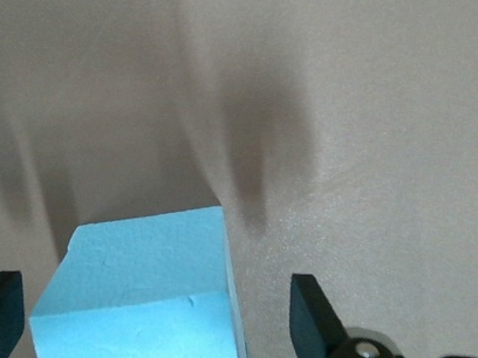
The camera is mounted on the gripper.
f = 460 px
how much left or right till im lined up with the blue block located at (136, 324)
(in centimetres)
0.3 centimeters to the left
